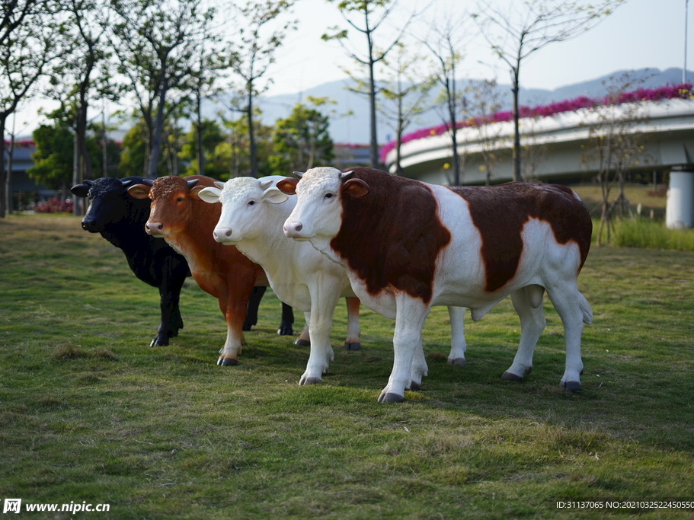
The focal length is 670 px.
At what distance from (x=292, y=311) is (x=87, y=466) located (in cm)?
511

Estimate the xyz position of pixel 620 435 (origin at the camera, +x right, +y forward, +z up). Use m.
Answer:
(1.89, 4.66, -1.21)

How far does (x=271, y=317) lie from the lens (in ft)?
35.3

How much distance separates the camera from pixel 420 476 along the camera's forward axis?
391 centimetres

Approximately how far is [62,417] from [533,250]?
406 cm

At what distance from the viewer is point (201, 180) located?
724 cm

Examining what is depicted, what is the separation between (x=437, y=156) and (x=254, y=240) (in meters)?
24.8

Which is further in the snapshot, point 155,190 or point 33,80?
point 33,80

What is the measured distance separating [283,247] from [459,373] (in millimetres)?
2169

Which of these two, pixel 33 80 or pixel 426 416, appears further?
pixel 33 80

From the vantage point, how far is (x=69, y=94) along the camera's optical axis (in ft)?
75.5

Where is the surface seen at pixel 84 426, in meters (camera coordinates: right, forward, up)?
(-1.87, 4.77, -1.19)

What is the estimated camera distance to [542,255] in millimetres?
5955

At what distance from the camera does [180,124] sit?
48.1m

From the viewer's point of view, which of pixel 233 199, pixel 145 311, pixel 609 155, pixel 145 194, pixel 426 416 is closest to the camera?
pixel 426 416

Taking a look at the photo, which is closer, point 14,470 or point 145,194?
point 14,470

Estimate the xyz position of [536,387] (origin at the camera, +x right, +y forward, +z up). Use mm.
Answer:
(1738, 6162, -1166)

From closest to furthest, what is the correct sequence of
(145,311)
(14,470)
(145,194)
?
(14,470)
(145,194)
(145,311)

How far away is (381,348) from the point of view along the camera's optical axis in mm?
8185

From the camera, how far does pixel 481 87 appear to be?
83.2ft

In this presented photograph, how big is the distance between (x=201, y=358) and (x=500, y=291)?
131 inches

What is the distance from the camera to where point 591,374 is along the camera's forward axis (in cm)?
673

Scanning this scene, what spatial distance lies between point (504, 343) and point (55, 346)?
17.6 ft
